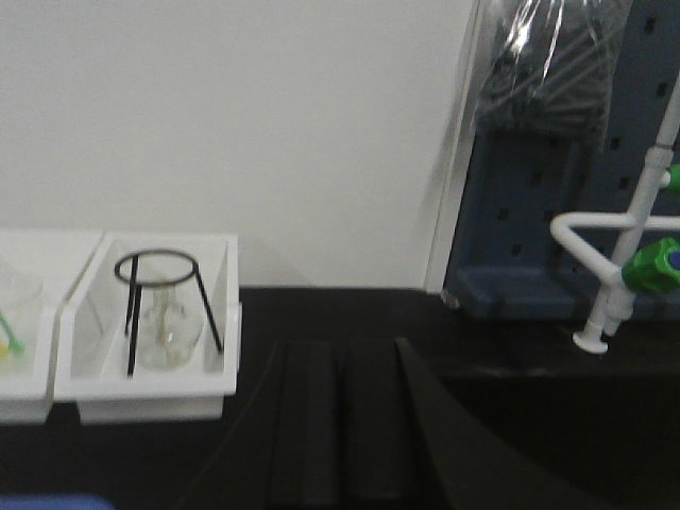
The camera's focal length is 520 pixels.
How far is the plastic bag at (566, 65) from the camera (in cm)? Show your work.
Real size ~ 14.9 cm
Edge pixels: (494, 53), (613, 73)
Size in pixels = sqrt((613 - 494)**2 + (73 - 53)**2) = 121 px
Depth = focal length * real size / size in pixels = 520 * 14.9 / 121 = 64.0 cm
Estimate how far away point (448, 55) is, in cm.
68.1
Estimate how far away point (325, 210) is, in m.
0.747
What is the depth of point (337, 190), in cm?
73.6
